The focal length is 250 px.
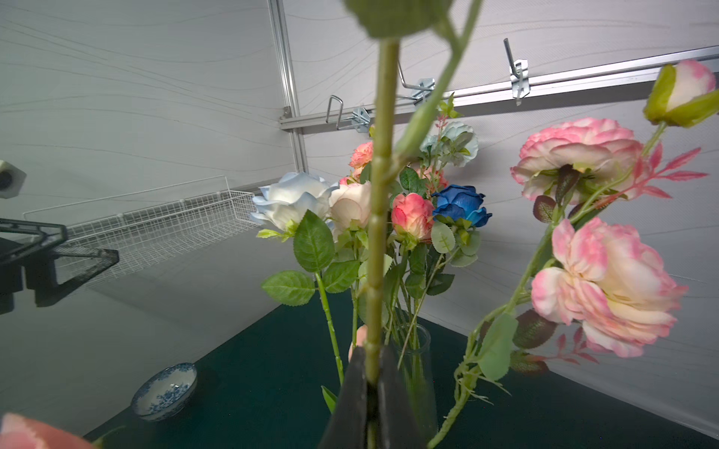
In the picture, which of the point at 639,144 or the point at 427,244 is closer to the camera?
the point at 639,144

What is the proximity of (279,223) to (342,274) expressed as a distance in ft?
0.28

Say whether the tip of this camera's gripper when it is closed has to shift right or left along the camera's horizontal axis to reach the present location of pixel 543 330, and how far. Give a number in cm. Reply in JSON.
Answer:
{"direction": "right", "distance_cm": 12.6}

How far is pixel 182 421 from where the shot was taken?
21.30 inches

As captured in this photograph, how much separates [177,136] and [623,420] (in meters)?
1.18

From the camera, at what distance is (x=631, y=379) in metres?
0.49

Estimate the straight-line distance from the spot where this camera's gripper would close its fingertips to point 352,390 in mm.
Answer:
20

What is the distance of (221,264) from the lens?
77.1 cm

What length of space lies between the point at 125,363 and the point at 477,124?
99.1cm

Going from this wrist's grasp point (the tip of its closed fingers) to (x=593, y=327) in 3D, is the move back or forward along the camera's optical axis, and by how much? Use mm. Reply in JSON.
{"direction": "forward", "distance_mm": 53}

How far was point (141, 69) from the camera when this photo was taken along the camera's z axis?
62.0cm

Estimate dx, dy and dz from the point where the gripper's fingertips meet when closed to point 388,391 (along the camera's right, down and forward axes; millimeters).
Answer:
(5, -5, -24)

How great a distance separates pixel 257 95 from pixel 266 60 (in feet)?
0.41

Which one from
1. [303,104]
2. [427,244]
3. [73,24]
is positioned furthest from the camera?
[303,104]

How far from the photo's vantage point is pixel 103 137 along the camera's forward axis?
579 mm

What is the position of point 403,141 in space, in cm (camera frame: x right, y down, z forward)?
(1.1, -2.2, 7.5)

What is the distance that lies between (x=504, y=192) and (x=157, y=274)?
0.88 m

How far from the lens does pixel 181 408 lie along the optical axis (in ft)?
1.83

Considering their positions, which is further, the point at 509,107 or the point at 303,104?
the point at 303,104

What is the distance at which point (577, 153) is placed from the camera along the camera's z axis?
0.542ft

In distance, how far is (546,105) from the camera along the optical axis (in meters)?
0.47

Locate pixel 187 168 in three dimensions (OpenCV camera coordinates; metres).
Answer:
(-0.510, -0.136, 0.711)

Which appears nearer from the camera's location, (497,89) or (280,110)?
(497,89)

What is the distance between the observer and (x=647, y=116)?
0.16m

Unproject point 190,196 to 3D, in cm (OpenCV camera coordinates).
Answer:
(-50.8, -6.2, 72.1)

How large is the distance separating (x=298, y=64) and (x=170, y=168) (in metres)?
0.51

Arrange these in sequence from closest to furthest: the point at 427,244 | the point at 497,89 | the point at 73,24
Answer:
the point at 427,244
the point at 497,89
the point at 73,24
